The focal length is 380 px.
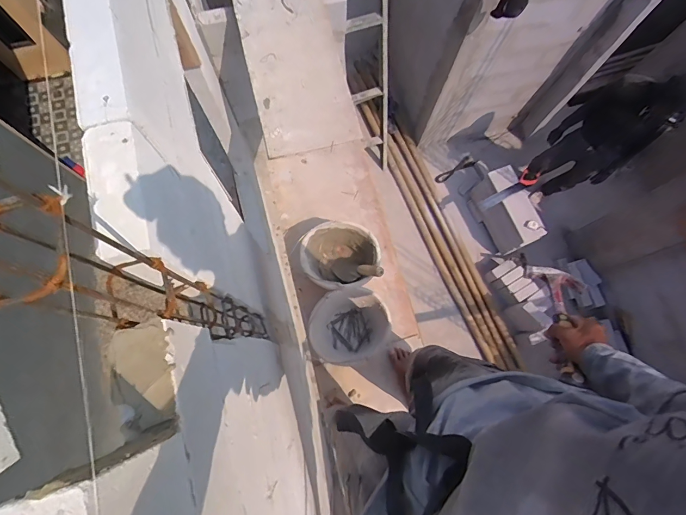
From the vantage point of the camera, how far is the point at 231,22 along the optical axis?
1.919m

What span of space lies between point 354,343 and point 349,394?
0.165 metres

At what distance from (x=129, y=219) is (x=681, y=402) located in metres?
0.716

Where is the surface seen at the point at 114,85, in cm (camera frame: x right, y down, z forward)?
(-35.6, -26.8, 59.4)

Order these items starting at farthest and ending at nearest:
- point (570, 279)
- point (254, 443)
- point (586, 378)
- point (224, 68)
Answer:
point (224, 68) > point (254, 443) > point (570, 279) > point (586, 378)

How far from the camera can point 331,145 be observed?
1.493m

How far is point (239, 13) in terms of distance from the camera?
1710 mm

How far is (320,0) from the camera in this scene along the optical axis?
168.5cm

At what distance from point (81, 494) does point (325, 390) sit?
106.7cm

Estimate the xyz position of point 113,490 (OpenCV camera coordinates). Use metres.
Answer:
(-0.191, 0.194, 0.317)

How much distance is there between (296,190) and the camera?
4.816 ft

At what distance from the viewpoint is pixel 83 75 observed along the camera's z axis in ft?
1.976

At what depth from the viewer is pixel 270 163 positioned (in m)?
1.442

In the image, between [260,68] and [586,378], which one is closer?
[586,378]

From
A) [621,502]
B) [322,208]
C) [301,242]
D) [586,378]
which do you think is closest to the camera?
[621,502]

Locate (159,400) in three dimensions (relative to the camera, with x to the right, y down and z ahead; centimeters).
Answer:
(-23.4, 18.2, 48.4)

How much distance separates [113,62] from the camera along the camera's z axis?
60.4 centimetres

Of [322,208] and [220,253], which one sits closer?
[220,253]

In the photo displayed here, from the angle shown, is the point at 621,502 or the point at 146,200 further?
the point at 146,200

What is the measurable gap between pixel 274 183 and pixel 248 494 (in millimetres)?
1061

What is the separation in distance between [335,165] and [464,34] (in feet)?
4.960

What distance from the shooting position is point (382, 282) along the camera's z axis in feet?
4.416

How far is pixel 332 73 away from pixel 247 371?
4.081ft
